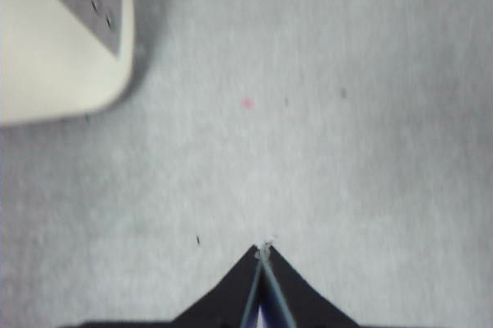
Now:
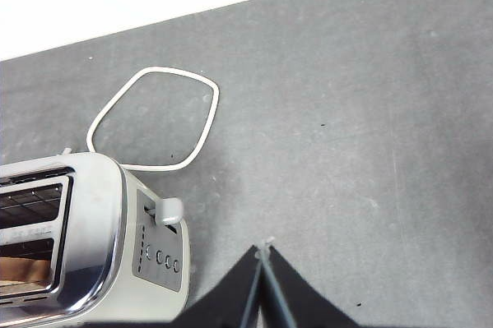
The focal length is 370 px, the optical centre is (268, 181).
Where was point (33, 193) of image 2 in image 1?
out of view
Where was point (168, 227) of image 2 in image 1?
out of view
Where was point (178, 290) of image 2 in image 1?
[115, 57]
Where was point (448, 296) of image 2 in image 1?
[455, 86]
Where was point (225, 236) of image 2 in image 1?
[183, 15]
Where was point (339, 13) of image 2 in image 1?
out of view
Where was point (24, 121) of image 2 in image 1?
out of view
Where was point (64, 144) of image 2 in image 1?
out of view
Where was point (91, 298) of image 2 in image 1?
out of view
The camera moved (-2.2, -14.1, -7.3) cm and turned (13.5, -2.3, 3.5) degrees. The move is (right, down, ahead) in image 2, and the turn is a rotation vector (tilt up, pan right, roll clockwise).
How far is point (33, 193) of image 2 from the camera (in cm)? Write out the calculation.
Same point in image 1: out of view, so can't triangulate
Depth ≈ 34.8 cm
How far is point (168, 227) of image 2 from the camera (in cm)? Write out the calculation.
Same point in image 1: out of view, so can't triangulate
Depth ≈ 41.0 cm
